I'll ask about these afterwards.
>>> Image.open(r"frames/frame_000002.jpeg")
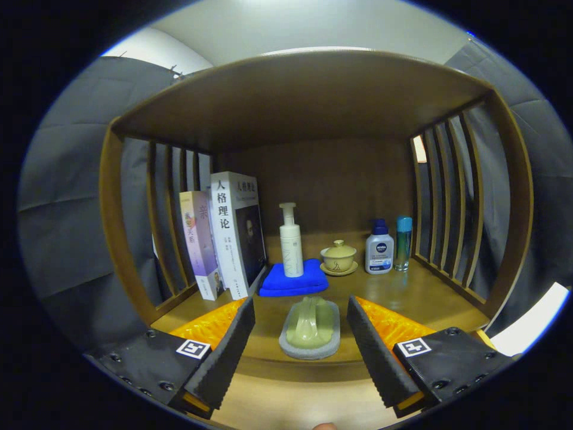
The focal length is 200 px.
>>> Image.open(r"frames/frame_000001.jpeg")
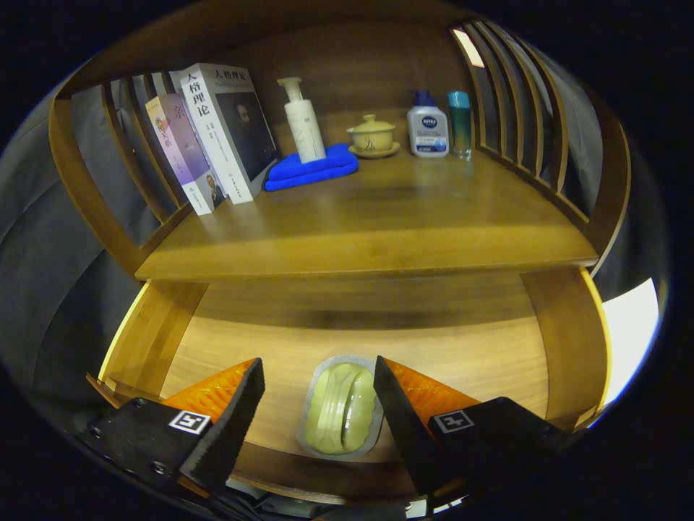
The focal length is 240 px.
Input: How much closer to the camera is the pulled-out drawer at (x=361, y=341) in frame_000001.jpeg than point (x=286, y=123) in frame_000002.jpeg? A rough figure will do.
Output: 10 centimetres.
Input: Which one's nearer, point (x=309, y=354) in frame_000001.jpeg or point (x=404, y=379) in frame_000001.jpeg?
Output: Point (x=404, y=379) in frame_000001.jpeg.
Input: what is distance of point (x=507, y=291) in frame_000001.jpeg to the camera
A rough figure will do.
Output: 25 centimetres.
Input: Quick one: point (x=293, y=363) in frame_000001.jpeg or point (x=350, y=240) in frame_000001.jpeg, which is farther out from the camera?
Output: Point (x=293, y=363) in frame_000001.jpeg.
